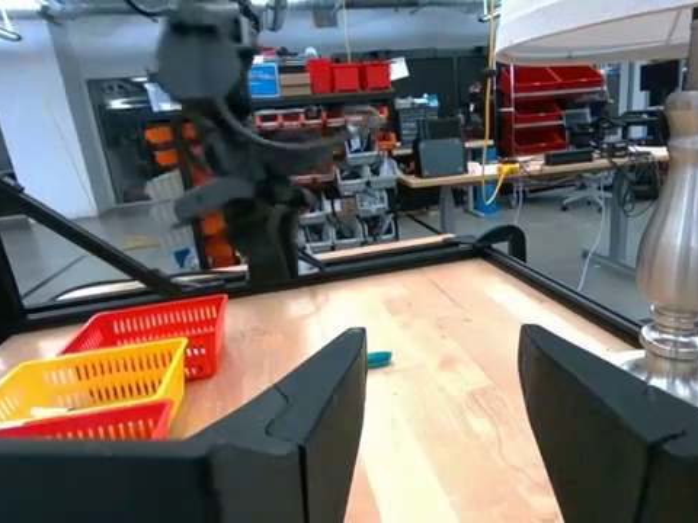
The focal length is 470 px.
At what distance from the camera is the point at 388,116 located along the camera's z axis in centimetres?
230.0

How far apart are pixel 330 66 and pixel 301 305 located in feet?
5.93

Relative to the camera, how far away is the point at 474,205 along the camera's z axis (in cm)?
397.5

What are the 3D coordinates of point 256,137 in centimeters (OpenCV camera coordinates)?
(-7.9, -10.8, 41.8)

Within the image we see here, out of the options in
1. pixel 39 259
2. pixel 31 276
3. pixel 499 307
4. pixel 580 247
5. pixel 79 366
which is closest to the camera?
pixel 79 366

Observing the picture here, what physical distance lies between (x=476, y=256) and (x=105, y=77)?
215.11 inches

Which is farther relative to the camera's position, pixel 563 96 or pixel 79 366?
pixel 563 96

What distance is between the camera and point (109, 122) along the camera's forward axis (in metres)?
5.19

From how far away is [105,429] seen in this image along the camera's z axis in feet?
1.17

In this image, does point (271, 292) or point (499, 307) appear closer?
point (499, 307)

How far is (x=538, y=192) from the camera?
15.826ft

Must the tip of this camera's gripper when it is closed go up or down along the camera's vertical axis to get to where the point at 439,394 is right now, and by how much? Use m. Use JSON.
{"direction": "down", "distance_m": 0.100}

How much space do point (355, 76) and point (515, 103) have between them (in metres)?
2.59

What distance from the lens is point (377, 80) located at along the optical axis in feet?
7.24

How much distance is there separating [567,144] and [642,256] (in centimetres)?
460.6

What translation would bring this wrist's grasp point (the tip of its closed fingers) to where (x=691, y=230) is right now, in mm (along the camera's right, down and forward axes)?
(190, -39, 161)

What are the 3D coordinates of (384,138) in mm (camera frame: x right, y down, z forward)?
(181, -601, 2294)

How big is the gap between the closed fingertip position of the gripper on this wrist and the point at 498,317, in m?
0.47

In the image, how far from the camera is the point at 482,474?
314 millimetres

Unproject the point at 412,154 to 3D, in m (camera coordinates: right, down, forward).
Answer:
(0.346, -0.574, 2.504)

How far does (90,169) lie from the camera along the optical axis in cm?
520.3

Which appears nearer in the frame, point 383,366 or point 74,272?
point 383,366

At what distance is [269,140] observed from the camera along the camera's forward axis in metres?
0.42

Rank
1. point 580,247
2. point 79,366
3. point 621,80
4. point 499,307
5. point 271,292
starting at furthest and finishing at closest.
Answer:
point 621,80 > point 580,247 > point 271,292 > point 499,307 > point 79,366

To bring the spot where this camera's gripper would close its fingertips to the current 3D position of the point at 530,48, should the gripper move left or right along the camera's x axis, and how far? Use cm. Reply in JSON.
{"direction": "right", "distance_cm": 9.1}

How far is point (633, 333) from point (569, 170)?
219.3 centimetres

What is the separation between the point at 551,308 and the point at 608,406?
0.53 metres
